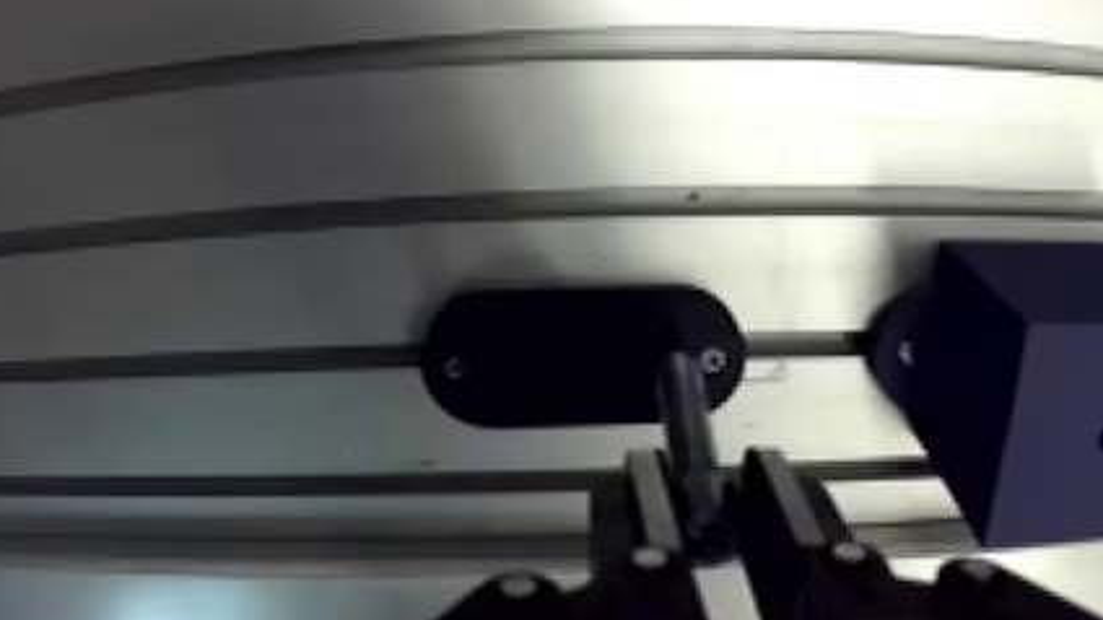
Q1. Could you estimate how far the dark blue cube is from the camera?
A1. approximately 24.4 cm

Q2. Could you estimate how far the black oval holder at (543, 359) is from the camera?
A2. approximately 30.6 cm

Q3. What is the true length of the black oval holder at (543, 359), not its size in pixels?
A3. approximately 10.4 cm

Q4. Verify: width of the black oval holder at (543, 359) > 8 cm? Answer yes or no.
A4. no

